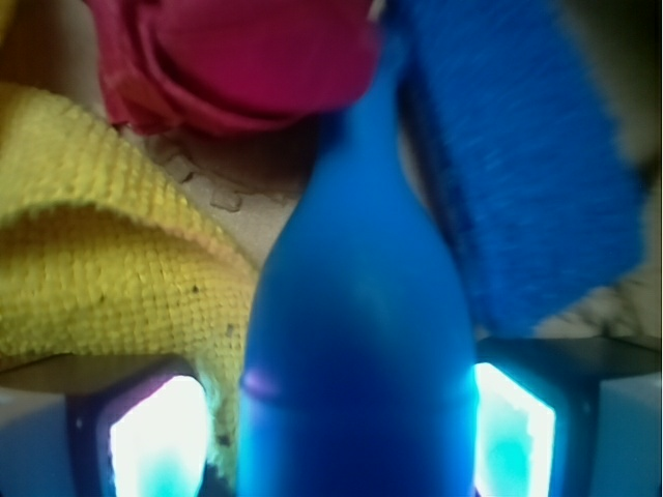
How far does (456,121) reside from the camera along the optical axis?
80 millimetres

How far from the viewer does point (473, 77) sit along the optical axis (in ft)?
0.257

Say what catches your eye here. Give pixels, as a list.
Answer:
- blue bottle [356,342]
- red cloth [238,63]
